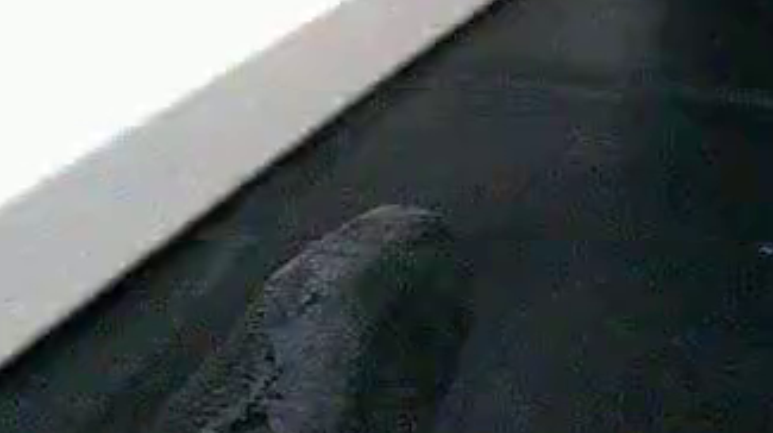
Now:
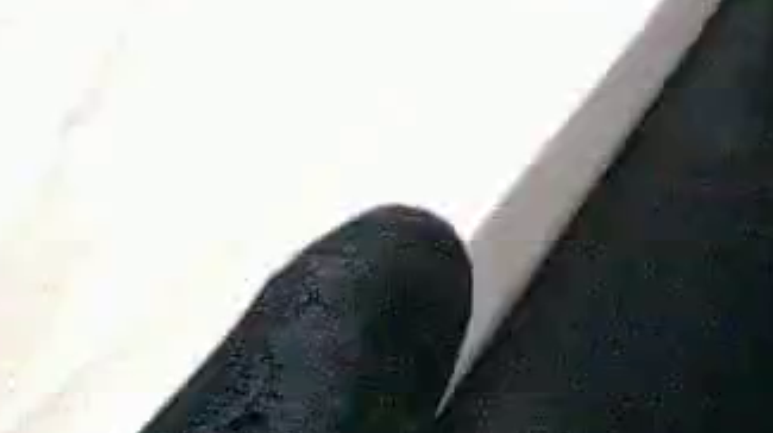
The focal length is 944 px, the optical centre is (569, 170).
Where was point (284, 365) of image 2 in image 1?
on the gripper
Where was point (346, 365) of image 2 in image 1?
on the gripper
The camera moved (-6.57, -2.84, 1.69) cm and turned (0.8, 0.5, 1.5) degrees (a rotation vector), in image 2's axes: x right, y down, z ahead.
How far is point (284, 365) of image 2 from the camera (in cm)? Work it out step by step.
Same point in image 1: it moves with the camera, so can't triangulate
Estimated depth ≈ 7.4 cm
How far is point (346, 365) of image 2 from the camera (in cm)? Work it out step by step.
Same point in image 1: it moves with the camera, so can't triangulate
Estimated depth ≈ 7.8 cm
